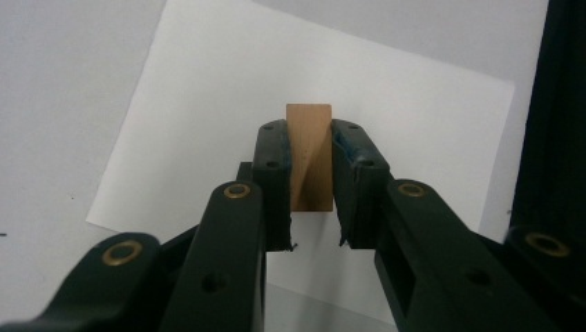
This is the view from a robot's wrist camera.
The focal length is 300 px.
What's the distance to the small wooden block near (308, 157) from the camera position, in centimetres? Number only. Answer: 10.2
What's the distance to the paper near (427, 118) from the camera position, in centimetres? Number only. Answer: 12.1
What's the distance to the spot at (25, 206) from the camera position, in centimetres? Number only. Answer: 12.1
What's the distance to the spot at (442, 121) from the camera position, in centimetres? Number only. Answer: 12.1
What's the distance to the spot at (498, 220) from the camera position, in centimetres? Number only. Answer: 11.6
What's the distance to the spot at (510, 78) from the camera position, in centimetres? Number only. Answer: 12.2
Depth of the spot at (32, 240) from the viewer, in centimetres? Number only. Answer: 12.0
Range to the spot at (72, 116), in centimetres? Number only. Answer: 12.5
